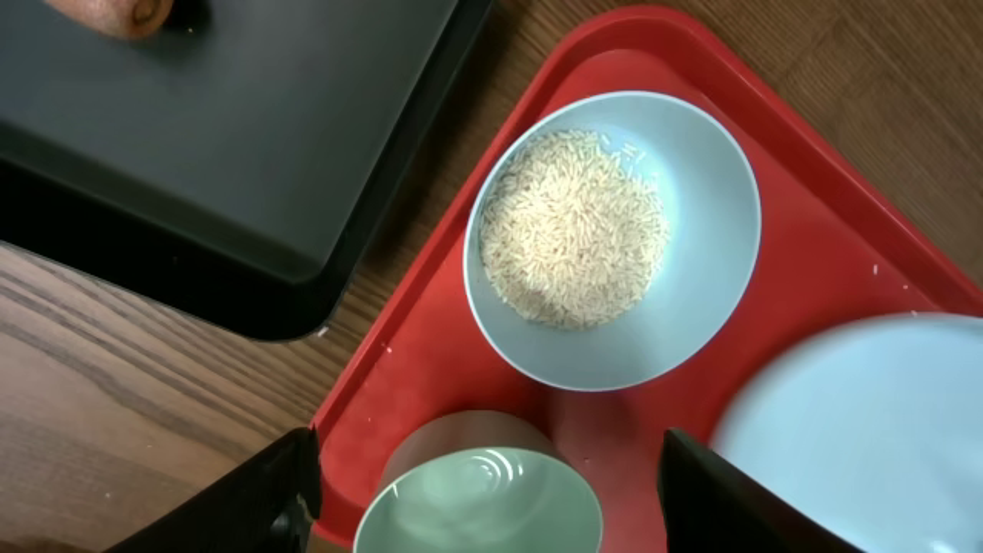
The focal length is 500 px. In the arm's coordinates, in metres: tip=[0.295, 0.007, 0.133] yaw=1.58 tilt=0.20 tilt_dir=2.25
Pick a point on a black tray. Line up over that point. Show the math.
Black tray: pixel (120, 225)
Where the gripper would land: (442, 255)
Gap right in the image ~ -0.129 m
Gap up in the image ~ 0.017 m
Image right, in the arm's axes = (cos(yaw), sin(yaw)) = (cos(1.58), sin(1.58)) = (-0.009, 1.000)
Image up, in the arm's axes = (-sin(yaw), cos(yaw)) = (-1.000, -0.009)
Move = gap right * image right + gap up * image up = -0.129 * (-0.009, 1.000) + 0.017 * (-1.000, -0.009) = (-0.016, -0.129) m
New position = tip + move = (0.295, 0.007) + (-0.016, -0.129) = (0.279, -0.122) m
Distance to move = sqrt((-0.016)**2 + (-0.129)**2) = 0.130 m
Lined up already (within 0.02 m)? 0.130 >= 0.02, so no
